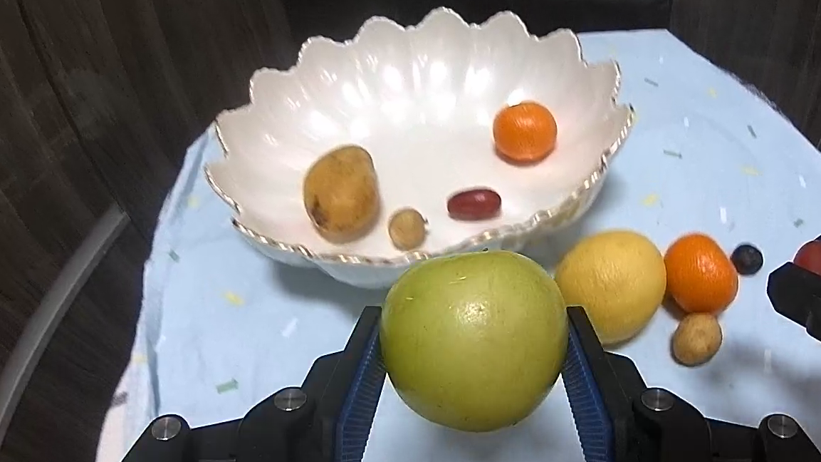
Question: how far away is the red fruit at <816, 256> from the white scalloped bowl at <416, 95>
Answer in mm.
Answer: 324 mm

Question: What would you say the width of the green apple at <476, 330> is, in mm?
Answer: 43 mm

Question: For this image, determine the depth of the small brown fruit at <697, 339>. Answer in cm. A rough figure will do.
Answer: 19 cm

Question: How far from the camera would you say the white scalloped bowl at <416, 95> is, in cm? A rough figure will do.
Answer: 37 cm

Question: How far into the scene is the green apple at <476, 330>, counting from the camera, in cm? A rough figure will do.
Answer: 9 cm

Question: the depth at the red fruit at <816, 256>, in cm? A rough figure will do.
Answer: 12 cm

